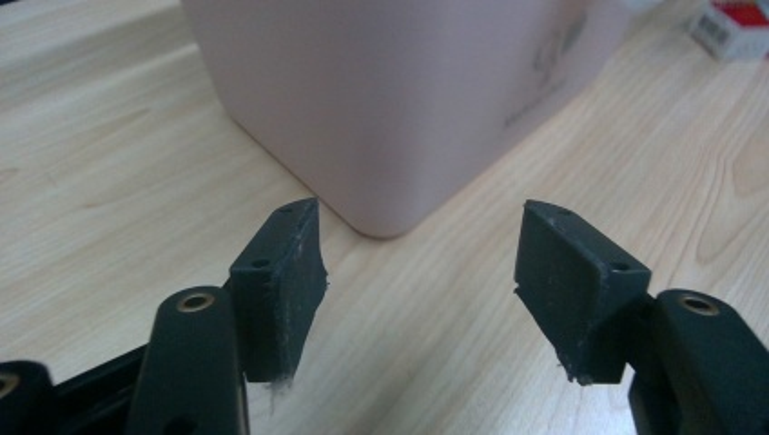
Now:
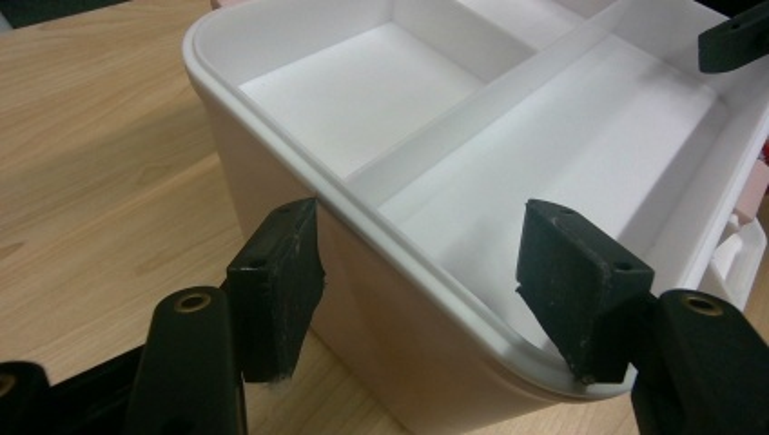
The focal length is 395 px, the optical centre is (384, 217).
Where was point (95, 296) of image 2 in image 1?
[213, 142]
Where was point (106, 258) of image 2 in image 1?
[218, 117]
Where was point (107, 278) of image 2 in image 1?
[221, 130]
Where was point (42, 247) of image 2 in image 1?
[165, 111]
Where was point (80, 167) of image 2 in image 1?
[187, 58]
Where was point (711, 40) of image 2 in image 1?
out of view
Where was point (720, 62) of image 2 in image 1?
out of view
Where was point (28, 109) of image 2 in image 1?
[139, 23]
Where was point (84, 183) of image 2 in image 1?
[192, 69]
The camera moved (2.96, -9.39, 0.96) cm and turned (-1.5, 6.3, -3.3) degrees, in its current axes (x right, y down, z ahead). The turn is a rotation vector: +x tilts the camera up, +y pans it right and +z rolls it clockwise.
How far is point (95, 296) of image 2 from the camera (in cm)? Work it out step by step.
Match in image 1: (213, 142)
Lens distortion: small
Without the rotation = (213, 142) rotated by (1.5, -6.3, 3.3) degrees = (163, 115)
Disparity in y = 115 - 296 = -181 px
Pixels from centre = 115 - 217 = -102 px
Depth = (focal length * move down - pixels from centre * move ahead) / disparity = (395 * (-9.39) - (-102) * 0.96) / (-181) = (-3709.05 - (-97.92)) / (-181) = -3611.13 / (-181) = 20.0 cm
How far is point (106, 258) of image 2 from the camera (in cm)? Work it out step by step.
Match in image 1: (218, 117)
Lens distortion: small
Without the rotation = (218, 117) rotated by (1.5, -6.3, 3.3) degrees = (170, 89)
Disparity in y = 89 - 258 = -169 px
Pixels from centre = 89 - 217 = -128 px
Depth = (focal length * move down - pixels from centre * move ahead) / disparity = (395 * (-9.39) - (-128) * 0.96) / (-169) = (-3709.05 - (-122.88)) / (-169) = -3586.17 / (-169) = 21.2 cm
